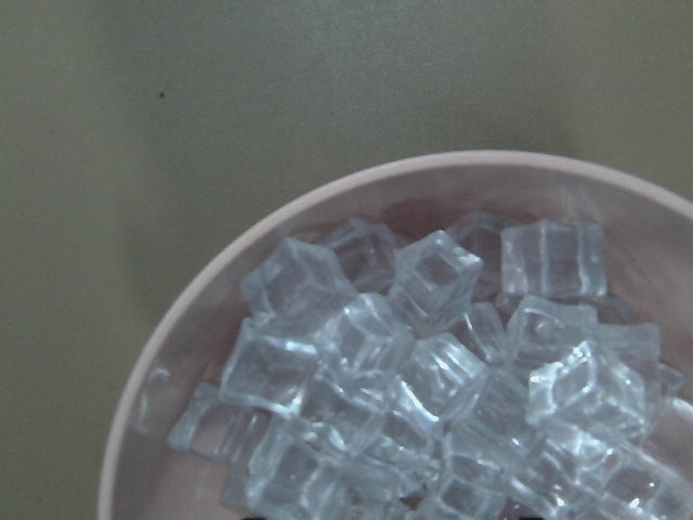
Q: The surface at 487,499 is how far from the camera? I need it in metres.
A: About 0.160 m.
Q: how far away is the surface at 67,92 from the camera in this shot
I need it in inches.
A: About 9.1 in.
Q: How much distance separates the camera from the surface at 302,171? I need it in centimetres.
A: About 22.5 cm.
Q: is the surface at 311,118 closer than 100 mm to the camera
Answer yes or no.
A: No.
